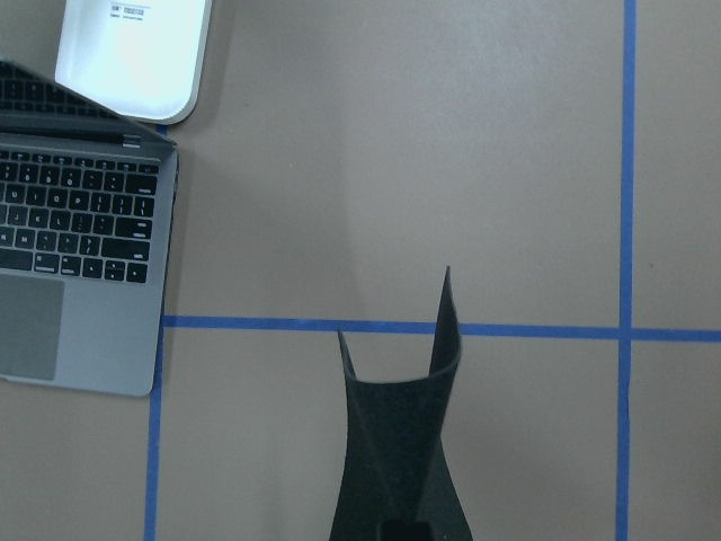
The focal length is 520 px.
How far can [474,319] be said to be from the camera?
43.2cm

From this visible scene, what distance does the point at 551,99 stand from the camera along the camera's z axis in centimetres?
43.5

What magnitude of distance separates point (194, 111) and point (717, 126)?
439 mm

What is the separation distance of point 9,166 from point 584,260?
495 millimetres

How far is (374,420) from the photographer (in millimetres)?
135

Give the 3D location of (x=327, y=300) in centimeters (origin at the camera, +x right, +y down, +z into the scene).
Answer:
(-2.8, 2.7, 43.8)

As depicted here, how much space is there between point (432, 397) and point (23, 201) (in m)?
0.450

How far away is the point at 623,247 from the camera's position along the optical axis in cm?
42.9

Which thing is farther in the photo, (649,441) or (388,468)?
(649,441)

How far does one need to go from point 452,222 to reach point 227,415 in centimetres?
25.0

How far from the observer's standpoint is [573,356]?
0.428 metres

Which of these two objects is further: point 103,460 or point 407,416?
point 103,460

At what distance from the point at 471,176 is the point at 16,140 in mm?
392

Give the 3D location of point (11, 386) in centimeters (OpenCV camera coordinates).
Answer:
(-30.2, 10.2, 44.8)

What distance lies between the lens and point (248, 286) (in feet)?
1.448

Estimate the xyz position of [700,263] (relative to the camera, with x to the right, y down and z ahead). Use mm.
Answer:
(278, -5, 425)

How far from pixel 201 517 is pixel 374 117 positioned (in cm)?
36.8

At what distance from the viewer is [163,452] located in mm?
440

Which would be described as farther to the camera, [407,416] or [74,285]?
[74,285]

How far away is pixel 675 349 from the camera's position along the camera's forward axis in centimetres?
42.4

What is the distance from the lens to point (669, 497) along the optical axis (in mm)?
421
